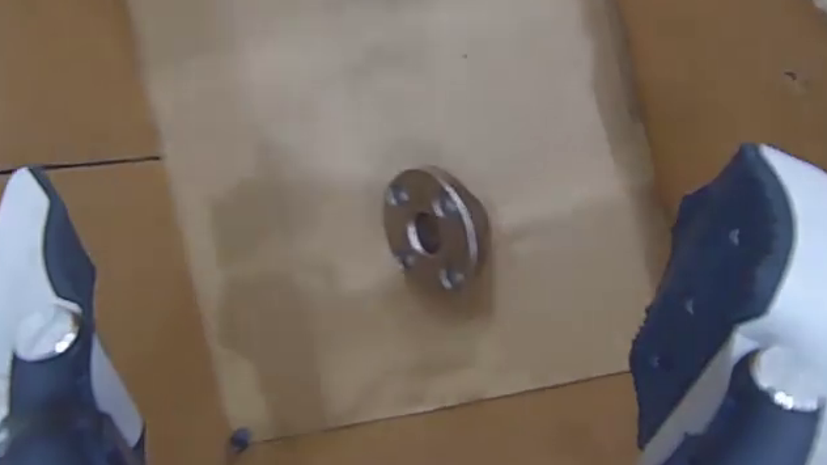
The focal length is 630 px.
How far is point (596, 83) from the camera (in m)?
0.283
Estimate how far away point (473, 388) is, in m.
0.286
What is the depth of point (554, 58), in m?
0.283
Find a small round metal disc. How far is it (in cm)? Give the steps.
Position in the image: (437, 245)
Edges: (437, 168), (437, 291)
Apparent size = 291 − 168 = 123 px
Physical size ≈ 5.3 cm
Depth = focal length × physical size ÷ apparent size = 630 × 5.3 ÷ 123 = 27.1 cm
